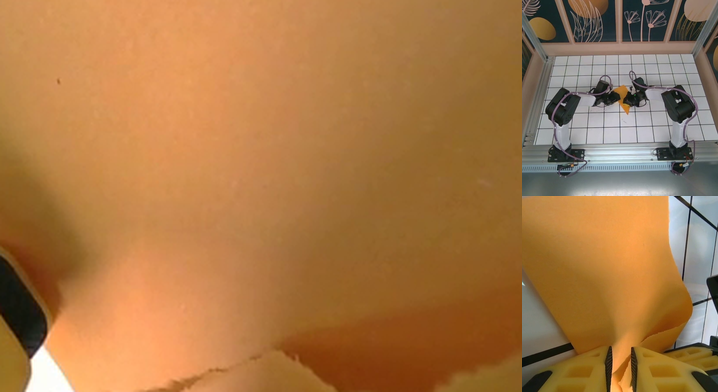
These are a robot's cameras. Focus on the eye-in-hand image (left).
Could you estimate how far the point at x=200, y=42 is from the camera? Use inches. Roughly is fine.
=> Around 3 inches.
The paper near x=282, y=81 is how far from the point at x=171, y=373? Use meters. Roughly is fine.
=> Around 0.04 meters.
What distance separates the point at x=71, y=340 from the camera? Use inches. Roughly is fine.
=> Around 4 inches.
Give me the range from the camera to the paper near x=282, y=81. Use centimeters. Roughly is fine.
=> Around 6 centimeters.
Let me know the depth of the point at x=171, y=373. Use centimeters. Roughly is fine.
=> Around 9 centimeters.
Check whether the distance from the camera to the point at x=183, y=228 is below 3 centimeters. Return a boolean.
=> False
